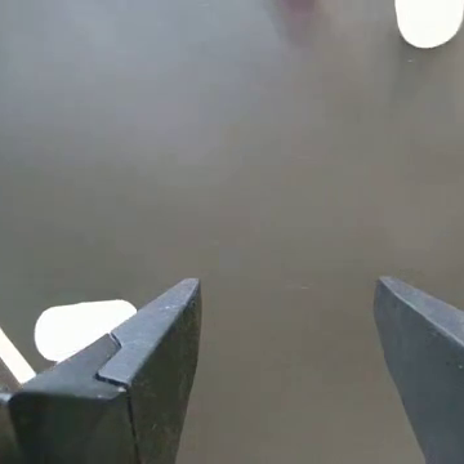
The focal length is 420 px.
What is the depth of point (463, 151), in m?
0.229
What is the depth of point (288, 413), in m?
0.253
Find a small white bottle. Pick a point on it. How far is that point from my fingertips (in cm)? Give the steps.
Where the fingertips would meet: pixel (300, 304), depth ~ 10.9 cm
Small white bottle: pixel (431, 18), depth ~ 21.8 cm
Ahead = object depth - fingertip depth = 21.8 - 10.9 = 10.9 cm
Right of the fingertips ~ 7.9 cm
Down from the fingertips ~ -13.0 cm
Total distance = sqrt(ahead**2 + right**2 + down**2) = sqrt(10.9**2 + 7.9**2 + (-13.0)**2) = 18.7 cm
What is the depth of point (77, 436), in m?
0.043
